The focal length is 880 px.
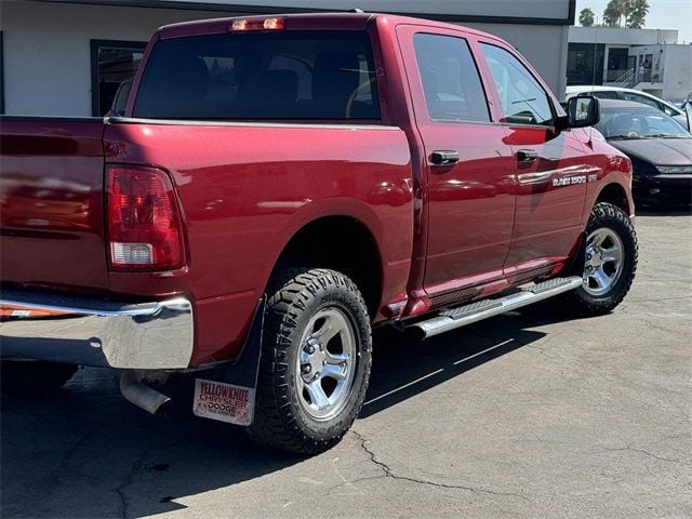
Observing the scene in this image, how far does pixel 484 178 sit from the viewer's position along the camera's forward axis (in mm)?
5121

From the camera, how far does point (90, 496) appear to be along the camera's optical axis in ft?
12.3

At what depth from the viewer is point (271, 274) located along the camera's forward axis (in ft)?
13.1

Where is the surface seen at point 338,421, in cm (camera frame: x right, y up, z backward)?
(-3, -77, -420)

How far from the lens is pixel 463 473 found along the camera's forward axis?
4.00 meters

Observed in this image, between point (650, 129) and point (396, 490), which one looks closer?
point (396, 490)

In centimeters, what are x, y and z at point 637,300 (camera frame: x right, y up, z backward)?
(253, -35, -761)

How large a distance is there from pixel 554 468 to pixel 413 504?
778 millimetres

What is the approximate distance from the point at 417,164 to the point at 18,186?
2013 mm

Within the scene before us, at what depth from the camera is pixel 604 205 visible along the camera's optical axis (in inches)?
272

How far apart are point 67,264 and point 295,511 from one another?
136 cm

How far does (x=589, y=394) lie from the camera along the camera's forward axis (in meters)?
5.11

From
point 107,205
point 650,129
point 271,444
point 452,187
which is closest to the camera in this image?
point 107,205

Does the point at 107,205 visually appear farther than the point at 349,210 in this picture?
No

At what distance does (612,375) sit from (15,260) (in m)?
3.62

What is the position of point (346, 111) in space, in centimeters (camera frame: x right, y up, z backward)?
(0, 81, -483)

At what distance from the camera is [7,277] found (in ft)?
11.8

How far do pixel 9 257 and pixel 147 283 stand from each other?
2.22 feet

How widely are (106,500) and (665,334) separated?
438 centimetres

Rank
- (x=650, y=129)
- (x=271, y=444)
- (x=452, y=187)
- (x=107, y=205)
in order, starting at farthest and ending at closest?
(x=650, y=129)
(x=452, y=187)
(x=271, y=444)
(x=107, y=205)

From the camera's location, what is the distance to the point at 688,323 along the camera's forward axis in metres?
6.80

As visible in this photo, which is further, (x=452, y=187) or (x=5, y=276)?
(x=452, y=187)

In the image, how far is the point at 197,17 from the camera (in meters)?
13.8
